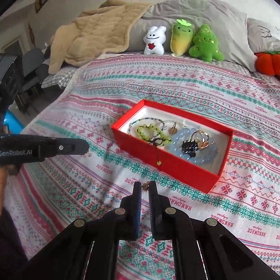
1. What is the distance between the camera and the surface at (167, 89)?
33.7 cm
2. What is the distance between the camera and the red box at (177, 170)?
17.4 cm
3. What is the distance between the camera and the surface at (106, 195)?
19.5 cm
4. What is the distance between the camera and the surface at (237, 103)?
27.7 cm
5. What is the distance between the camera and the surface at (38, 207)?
17.7 cm
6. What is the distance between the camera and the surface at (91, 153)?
25.0 cm
